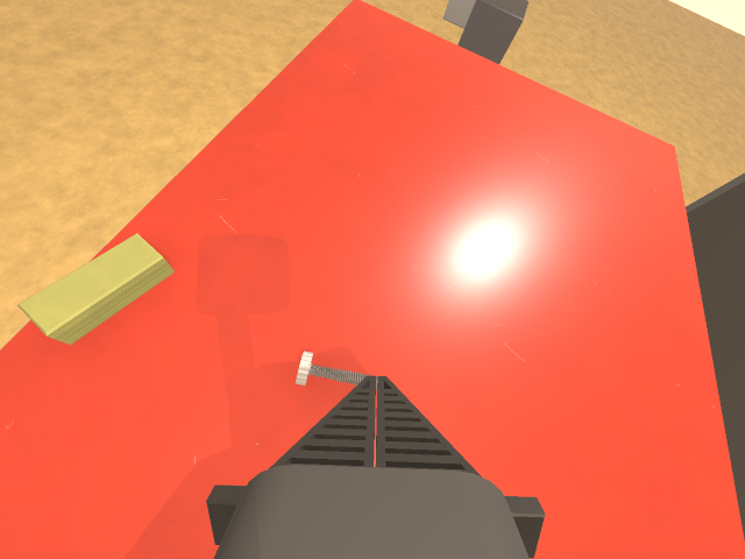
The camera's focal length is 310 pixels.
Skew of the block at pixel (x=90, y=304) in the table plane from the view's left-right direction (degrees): 51
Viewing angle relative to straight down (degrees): 28
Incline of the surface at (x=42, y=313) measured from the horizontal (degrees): 0
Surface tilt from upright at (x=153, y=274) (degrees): 0
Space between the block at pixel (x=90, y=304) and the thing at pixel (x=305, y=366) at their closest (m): 0.13
